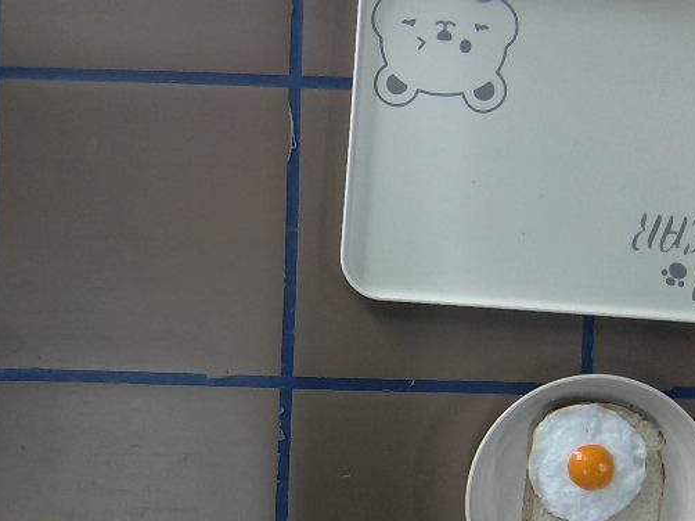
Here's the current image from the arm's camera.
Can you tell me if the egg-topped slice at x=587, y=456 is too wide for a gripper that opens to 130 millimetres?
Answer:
No
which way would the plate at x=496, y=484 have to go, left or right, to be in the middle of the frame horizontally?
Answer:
Left
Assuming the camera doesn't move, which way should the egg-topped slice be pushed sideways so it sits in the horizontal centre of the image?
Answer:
Left
